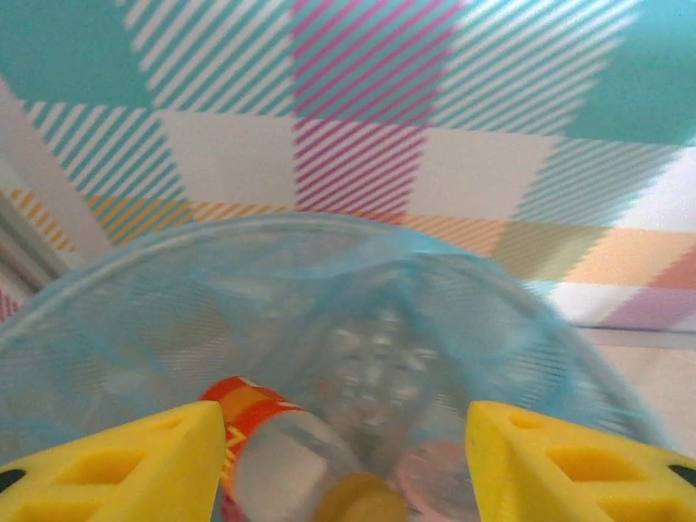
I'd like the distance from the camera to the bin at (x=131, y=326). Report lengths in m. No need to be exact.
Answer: 0.19
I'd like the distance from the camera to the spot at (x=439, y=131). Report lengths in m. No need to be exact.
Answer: 0.28
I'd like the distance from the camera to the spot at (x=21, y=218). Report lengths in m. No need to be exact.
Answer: 0.36
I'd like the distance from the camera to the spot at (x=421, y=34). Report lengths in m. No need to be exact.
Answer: 0.23
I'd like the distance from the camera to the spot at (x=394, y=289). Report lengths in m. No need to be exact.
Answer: 0.20
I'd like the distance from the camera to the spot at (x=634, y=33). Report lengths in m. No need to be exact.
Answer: 0.22
